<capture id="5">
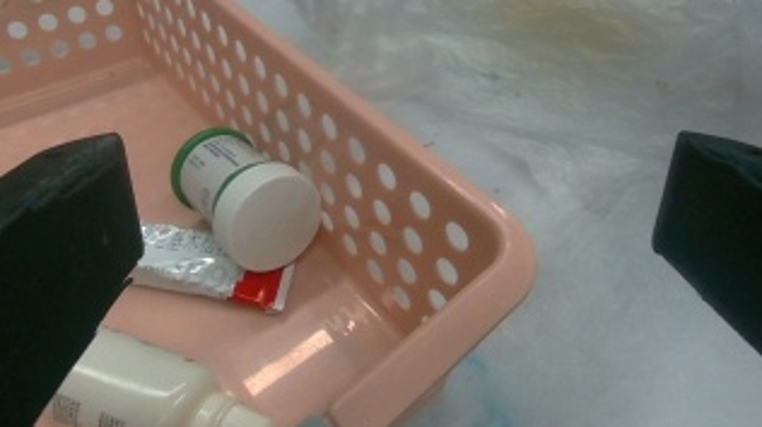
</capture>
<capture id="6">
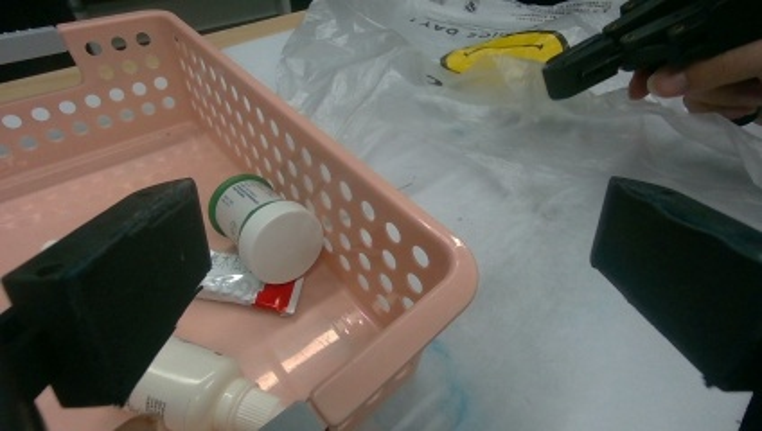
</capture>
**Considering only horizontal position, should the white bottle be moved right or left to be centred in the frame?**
right

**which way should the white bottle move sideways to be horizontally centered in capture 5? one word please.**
right

